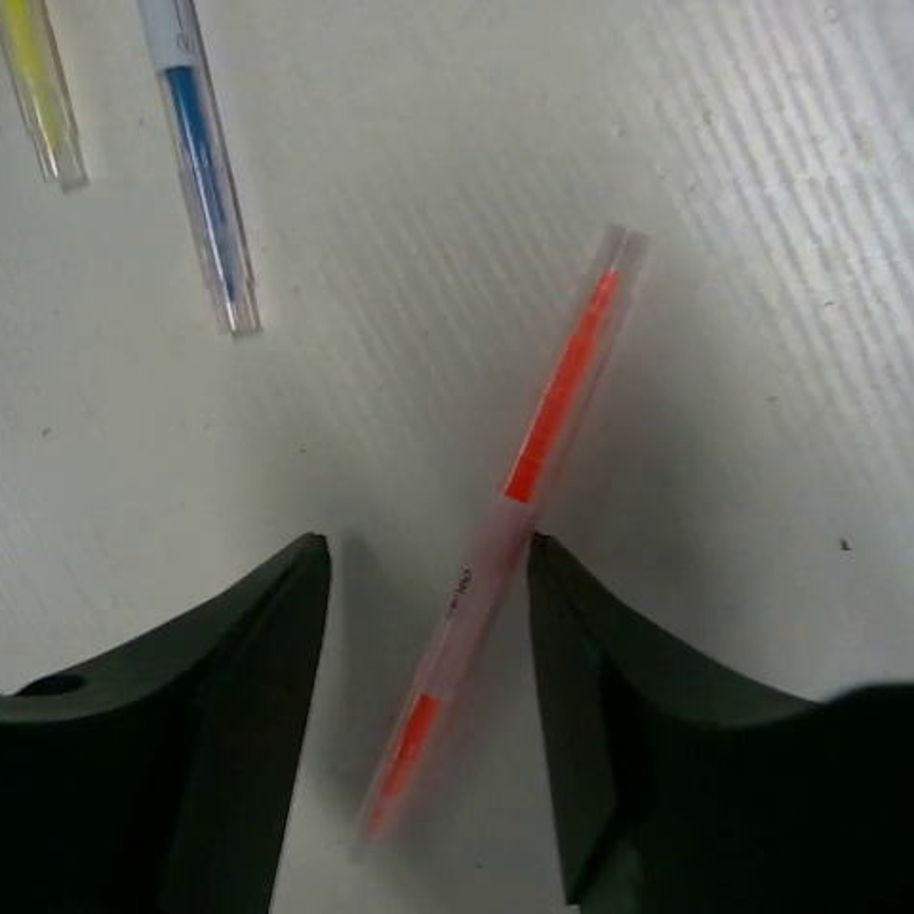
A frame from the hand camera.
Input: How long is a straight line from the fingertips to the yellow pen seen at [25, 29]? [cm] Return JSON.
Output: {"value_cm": 14.6}
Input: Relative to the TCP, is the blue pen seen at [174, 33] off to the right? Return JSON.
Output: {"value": false}
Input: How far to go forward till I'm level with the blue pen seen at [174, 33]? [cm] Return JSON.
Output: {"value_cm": 8.3}
